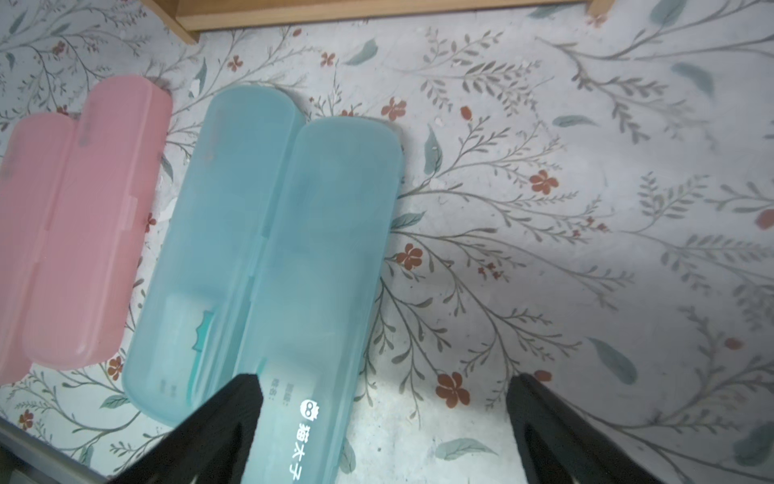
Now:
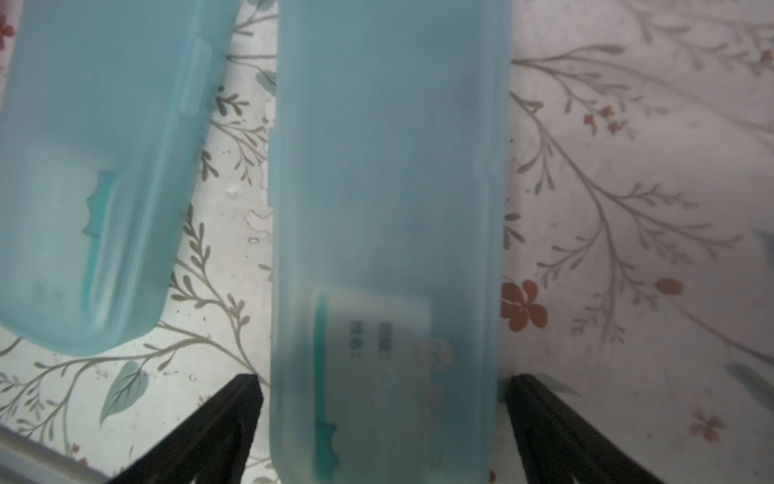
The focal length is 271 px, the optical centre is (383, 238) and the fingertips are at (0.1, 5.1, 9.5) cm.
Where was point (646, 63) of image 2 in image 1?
[509, 238]
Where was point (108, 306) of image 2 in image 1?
[201, 395]
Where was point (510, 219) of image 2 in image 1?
[440, 332]
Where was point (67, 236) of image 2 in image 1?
[182, 350]
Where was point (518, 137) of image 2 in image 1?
[442, 281]
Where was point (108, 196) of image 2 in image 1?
[208, 326]
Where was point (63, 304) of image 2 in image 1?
[176, 393]
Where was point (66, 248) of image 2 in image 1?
[181, 357]
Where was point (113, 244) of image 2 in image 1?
[208, 354]
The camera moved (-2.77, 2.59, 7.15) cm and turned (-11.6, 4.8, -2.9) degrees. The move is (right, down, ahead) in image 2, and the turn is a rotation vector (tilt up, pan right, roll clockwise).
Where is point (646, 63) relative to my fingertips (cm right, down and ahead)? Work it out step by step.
Match in image 1: (509, 238)
Lens distortion: small
With the camera's turn undone = (509, 238) rotated by (11.6, -4.8, 2.9) degrees = (486, 189)
Disparity in x = 486 - 646 = -160 px
Pixels from centre = 486 - 383 = 103 px
Depth = (focal length · move right - pixels from centre · move ahead) / disparity = (271 · (-2.77) - 103 · 7.15) / (-160) = (-750.67 - 736.45) / (-160) = -1487.12 / (-160) = 9.3 cm
Right of the camera ≈ 9.1 cm
Down from the camera ≈ -5.6 cm
From the fingertips = (right, down, depth) - fingertips = (9.1, -5.6, 9.3) - (0.1, 5.1, 9.5) = (9.0, -10.7, -0.2) cm
If I closed now, would that point be between the fingertips? no
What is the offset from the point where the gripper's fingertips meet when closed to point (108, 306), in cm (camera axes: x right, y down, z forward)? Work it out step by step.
Match in image 1: (201, 395)
Lens distortion: small
With the camera's turn undone = (201, 395) rotated by (11.6, -4.8, 2.9) degrees = (178, 326)
Disparity in x = 178 - 108 = 70 px
Pixels from centre = 178 - 383 = -205 px
Depth = (focal length · move right - pixels from centre · move ahead) / disparity = (271 · (-2.77) - (-205) · 7.15) / 70 = (-750.67 - (-1465.75)) / 70 = 715.08 / 70 = 10.2 cm
Right of the camera ≈ -10.4 cm
Down from the camera ≈ 2.4 cm
From the fingertips = (right, down, depth) - fingertips = (-10.4, 2.4, 10.2) - (0.1, 5.1, 9.5) = (-10.5, -2.7, 0.7) cm
If I closed now, would that point be between the fingertips? no
